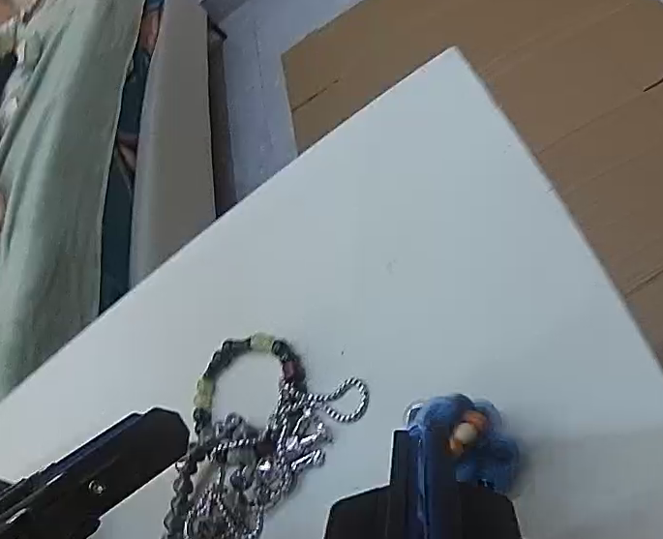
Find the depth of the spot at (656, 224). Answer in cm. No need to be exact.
63
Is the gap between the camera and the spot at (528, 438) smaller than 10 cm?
No.
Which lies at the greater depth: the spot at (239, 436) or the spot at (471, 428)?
spot at (239, 436)
